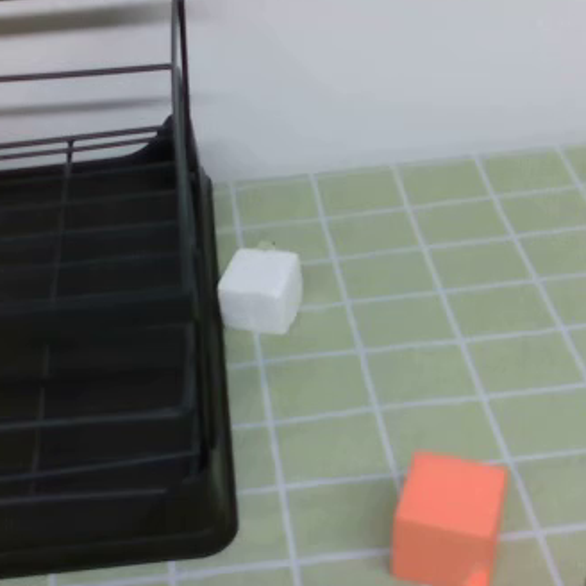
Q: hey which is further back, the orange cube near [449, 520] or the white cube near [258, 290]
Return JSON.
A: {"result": "white cube"}
